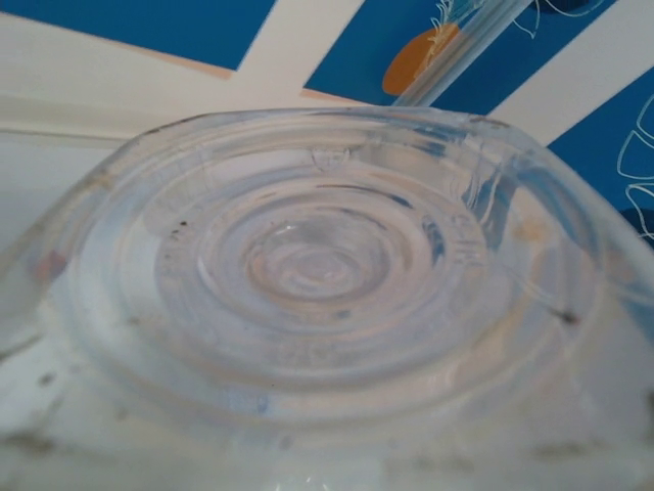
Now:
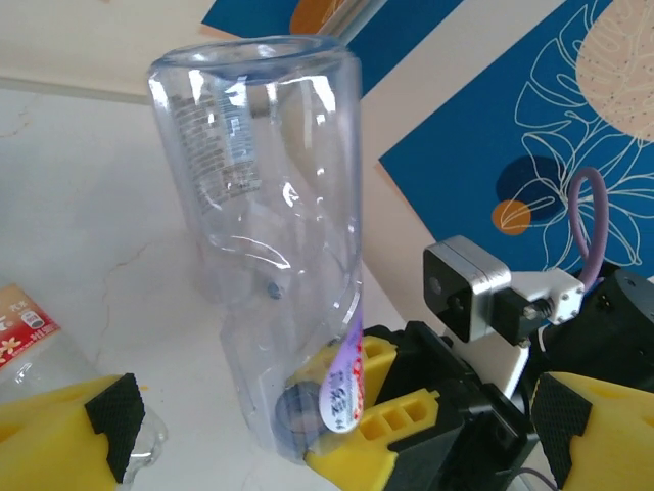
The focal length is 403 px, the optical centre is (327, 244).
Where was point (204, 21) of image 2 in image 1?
[306, 86]
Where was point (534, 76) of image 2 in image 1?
[643, 124]
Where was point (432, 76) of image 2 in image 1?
[526, 125]
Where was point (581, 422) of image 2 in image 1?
on the gripper
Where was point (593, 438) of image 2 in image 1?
on the gripper
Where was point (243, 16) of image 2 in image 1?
[341, 79]
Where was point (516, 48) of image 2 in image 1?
[621, 96]
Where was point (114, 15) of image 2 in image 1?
[233, 88]
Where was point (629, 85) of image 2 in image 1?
out of view
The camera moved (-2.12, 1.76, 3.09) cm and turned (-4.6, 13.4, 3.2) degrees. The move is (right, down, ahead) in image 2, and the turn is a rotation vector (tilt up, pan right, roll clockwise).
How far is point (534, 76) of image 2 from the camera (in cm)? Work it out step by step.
Same point in image 1: (643, 124)
Lens distortion: small
Corrected for the turn = (643, 124) rotated by (4.6, -13.4, -3.2) degrees = (511, 93)
Disparity in x = 511 - 534 = -23 px
Pixels from centre = 511 - 327 = 184 px
Depth = (focal length * move right - pixels from centre * move ahead) / disparity = (403 * (-2.12) - 184 * 3.09) / (-23) = (-854.36 - 568.56) / (-23) = -1422.92 / (-23) = 61.9 cm
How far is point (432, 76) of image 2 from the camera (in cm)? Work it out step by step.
Same point in image 1: (526, 125)
Lens distortion: small
Corrected for the turn = (526, 125) rotated by (4.6, -13.4, -3.2) degrees = (416, 92)
Disparity in x = 416 - 432 = -16 px
Pixels from centre = 416 - 327 = 89 px
Depth = (focal length * move right - pixels from centre * move ahead) / disparity = (403 * (-2.12) - 89 * 3.09) / (-16) = (-854.36 - 275.01) / (-16) = -1129.37 / (-16) = 70.6 cm
